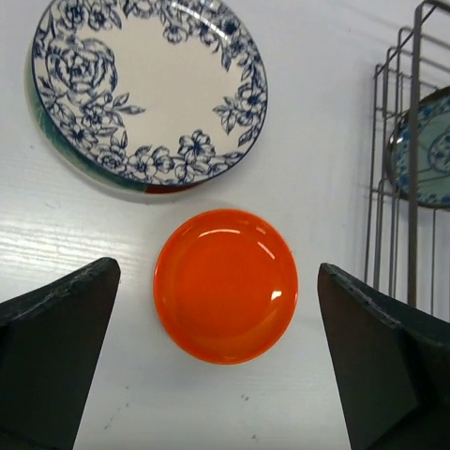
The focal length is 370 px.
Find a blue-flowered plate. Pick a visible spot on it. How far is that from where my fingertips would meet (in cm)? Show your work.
Where the fingertips would meet: pixel (215, 269), depth ~ 14.9 cm
Blue-flowered plate: pixel (152, 86), depth ~ 35.0 cm
Ahead = object depth - fingertip depth = 35.0 - 14.9 = 20.1 cm
Right of the fingertips ~ -6.9 cm
Down from the fingertips ~ -15.2 cm
Straight-line distance = sqrt(ahead**2 + right**2 + down**2) = sqrt(20.1**2 + (-6.9)**2 + (-15.2)**2) = 26.1 cm
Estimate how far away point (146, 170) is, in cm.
33.0
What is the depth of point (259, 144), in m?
0.414
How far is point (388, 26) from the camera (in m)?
0.508
